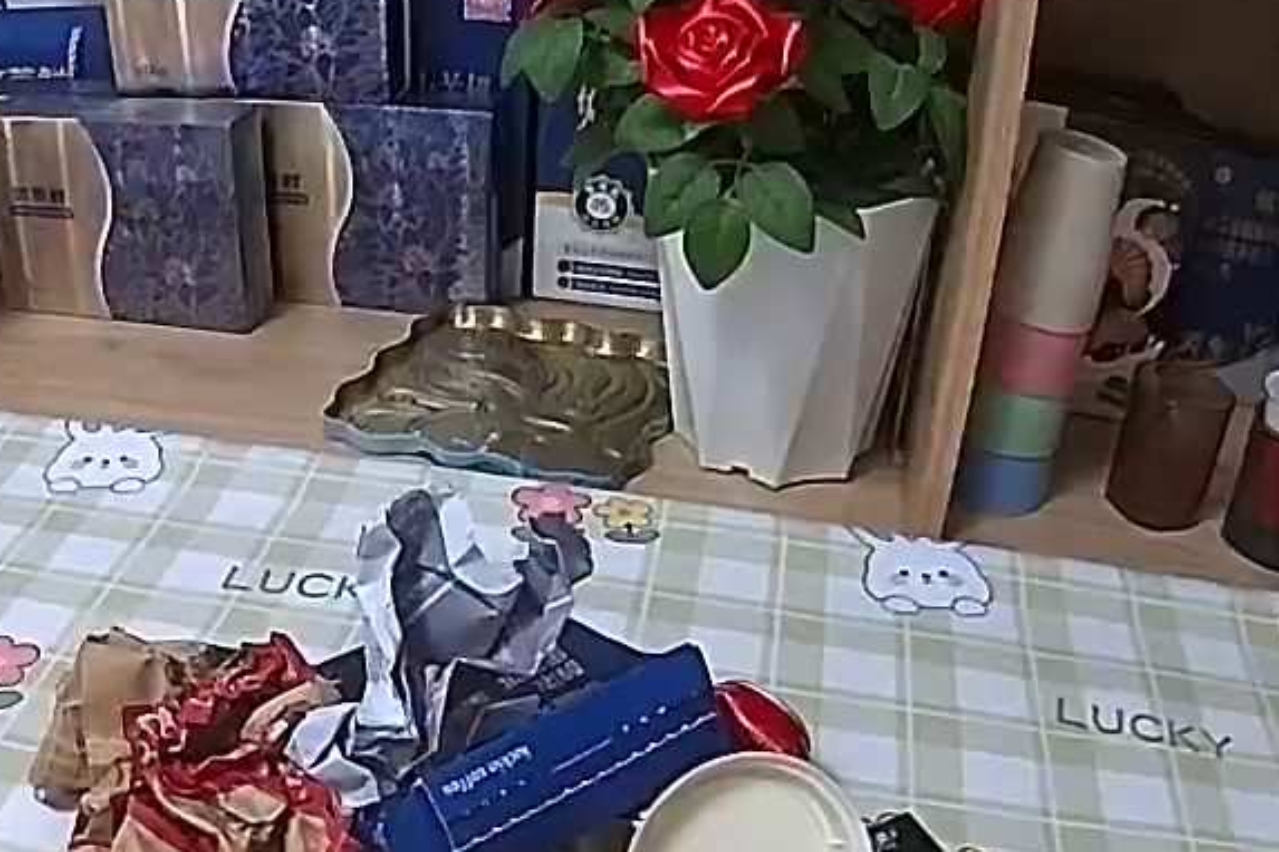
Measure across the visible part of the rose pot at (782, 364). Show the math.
Actual size: about 13.8 cm
Edge pixels: (671, 359), (904, 335)
Apparent size = sqrt((904 - 671)^2 + (359 - 335)^2) = 234 px
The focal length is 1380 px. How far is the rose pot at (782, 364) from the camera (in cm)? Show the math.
Distance = focal length * actual size / apparent size = 1380 * 13.8 / 234 = 81.4 cm
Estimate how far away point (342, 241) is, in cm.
99.2
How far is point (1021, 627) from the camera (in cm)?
66.6
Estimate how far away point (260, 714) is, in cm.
48.6
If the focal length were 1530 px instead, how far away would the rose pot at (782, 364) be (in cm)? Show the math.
Distance = focal length * actual size / apparent size = 1530 * 13.8 / 234 = 90.2 cm
